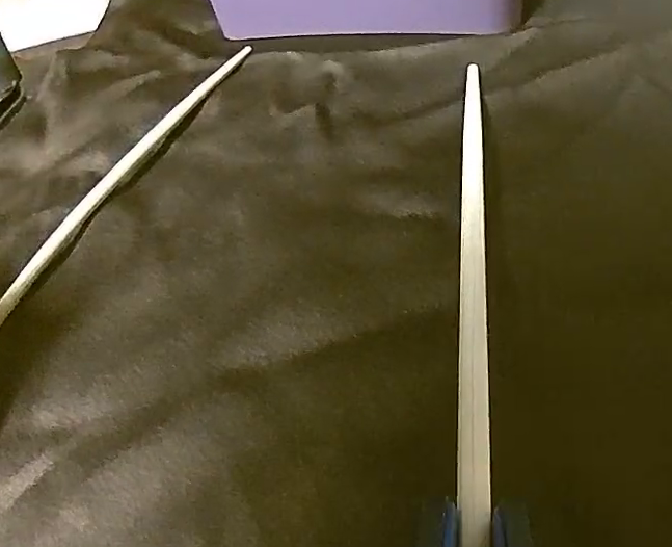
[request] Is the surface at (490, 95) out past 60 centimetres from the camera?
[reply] no
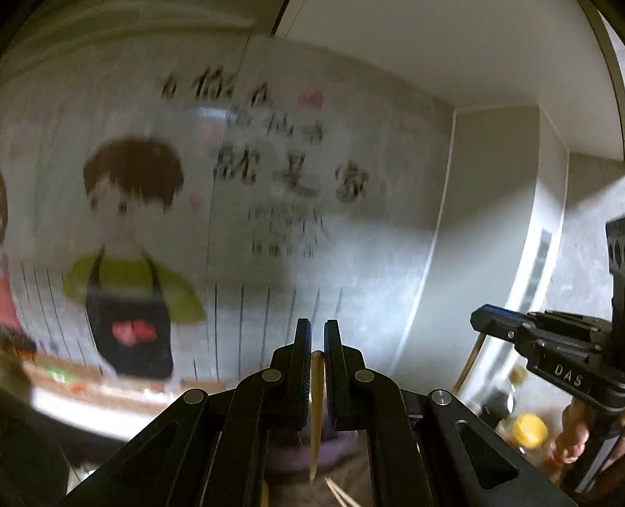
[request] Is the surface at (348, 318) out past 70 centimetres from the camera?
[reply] no
